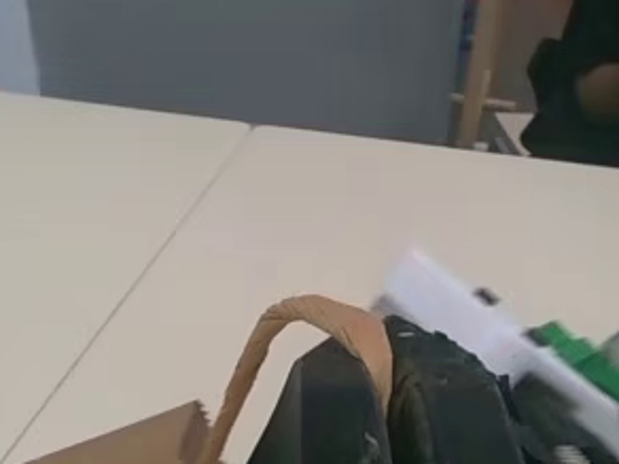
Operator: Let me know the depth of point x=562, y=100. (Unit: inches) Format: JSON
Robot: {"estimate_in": 43.3}
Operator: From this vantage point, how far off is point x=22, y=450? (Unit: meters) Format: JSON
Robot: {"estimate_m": 0.384}
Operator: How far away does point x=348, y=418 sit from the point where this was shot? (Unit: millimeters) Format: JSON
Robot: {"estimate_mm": 71}
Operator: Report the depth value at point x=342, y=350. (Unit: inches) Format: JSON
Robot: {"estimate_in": 3.3}
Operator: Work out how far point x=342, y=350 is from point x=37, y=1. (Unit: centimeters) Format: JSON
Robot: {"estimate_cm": 104.9}
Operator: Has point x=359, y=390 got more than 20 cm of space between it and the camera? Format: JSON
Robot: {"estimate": false}
